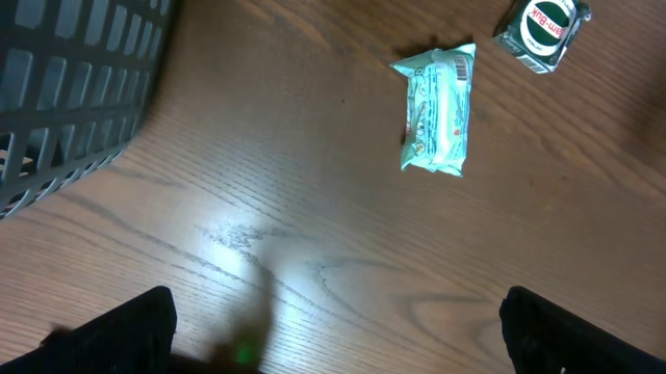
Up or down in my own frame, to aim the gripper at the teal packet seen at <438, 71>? up
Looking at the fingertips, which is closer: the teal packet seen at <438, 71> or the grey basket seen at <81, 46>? grey basket
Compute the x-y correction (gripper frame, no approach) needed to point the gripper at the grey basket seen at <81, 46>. left 12.8 cm, then up 6.2 cm
